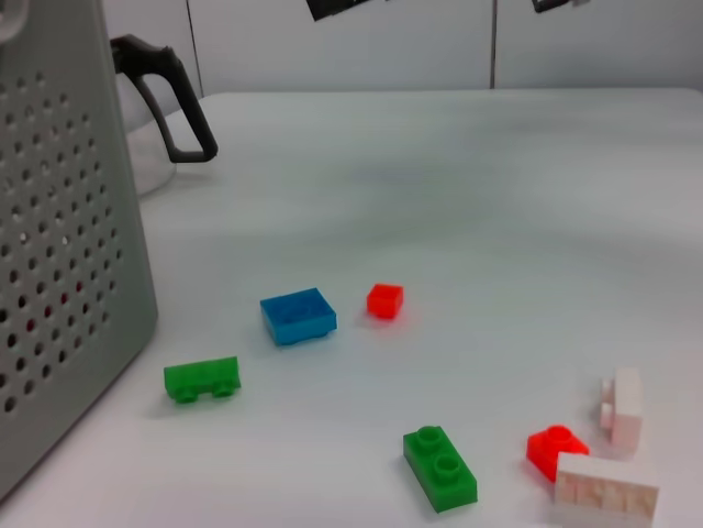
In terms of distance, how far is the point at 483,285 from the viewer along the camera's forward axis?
0.374m

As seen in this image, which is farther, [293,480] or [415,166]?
[415,166]

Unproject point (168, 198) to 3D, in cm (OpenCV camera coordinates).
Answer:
(-14.1, -5.6, 54.0)

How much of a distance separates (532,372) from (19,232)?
0.217m

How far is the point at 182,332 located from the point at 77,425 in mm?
77

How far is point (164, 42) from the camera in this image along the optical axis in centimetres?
82.5

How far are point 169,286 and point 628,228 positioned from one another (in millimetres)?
288

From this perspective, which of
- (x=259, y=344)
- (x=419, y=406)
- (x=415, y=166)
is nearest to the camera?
(x=419, y=406)

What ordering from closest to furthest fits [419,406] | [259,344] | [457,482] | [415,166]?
[457,482]
[419,406]
[259,344]
[415,166]

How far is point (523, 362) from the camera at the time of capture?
0.307 metres

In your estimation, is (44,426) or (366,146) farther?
(366,146)

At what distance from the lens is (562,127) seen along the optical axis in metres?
0.633

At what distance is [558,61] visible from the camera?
30.27 inches

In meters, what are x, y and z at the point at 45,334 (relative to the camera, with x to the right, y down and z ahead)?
(-0.114, 0.025, 0.257)

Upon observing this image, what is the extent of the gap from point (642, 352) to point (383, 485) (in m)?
0.142

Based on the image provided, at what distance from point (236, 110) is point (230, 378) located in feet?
1.836

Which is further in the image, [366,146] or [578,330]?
[366,146]

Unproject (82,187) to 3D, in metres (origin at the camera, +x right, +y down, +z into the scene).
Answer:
(-0.106, -0.033, 0.272)

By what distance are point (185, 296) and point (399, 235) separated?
0.144 meters

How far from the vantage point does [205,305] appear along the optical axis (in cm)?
37.7

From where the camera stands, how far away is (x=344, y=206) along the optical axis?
0.498 m

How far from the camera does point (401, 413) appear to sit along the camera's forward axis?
0.281 metres

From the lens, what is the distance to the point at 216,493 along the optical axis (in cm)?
24.9
